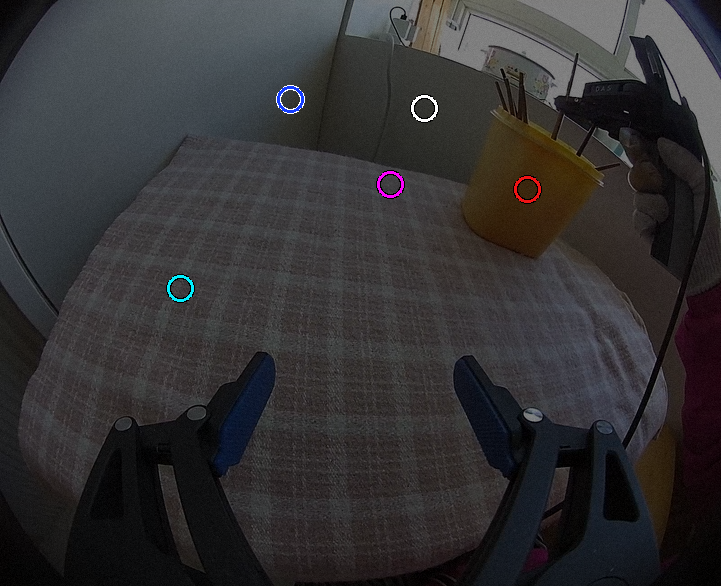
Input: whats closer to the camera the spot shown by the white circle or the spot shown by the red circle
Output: spot shown by the red circle
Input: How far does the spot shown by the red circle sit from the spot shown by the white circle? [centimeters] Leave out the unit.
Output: 30
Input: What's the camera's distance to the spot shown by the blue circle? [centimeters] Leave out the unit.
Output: 42
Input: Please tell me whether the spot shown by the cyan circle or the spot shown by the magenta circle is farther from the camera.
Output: spot shown by the magenta circle
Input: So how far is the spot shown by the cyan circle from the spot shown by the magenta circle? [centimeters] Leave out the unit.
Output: 26
